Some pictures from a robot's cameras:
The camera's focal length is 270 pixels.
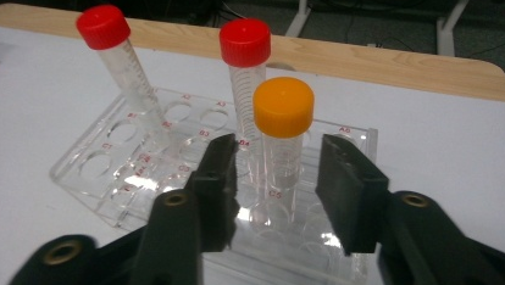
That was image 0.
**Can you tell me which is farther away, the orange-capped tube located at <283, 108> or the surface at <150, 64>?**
Probably the surface at <150, 64>.

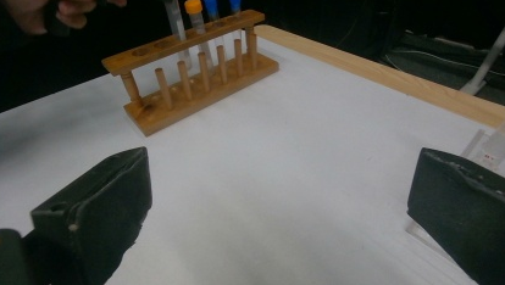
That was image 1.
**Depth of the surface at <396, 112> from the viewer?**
Around 13.9 inches.

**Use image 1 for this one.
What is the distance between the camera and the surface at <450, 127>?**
I'd estimate 12.9 inches.

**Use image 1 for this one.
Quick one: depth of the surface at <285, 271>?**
The camera is 8.5 inches from the surface at <285, 271>.

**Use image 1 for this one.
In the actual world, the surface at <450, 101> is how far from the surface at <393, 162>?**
It comes to 7.7 inches.

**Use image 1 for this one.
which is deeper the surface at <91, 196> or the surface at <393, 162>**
My answer is the surface at <393, 162>.

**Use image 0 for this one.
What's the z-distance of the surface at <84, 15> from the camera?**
Around 4.7 inches.

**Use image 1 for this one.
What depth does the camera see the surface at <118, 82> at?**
17.6 inches, roughly.

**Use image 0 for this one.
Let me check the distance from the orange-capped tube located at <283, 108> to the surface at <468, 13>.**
The distance is about 77.2 inches.

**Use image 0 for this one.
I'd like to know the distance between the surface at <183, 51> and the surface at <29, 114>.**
About 7.4 inches.

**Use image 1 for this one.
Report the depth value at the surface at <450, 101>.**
Roughly 15.6 inches.

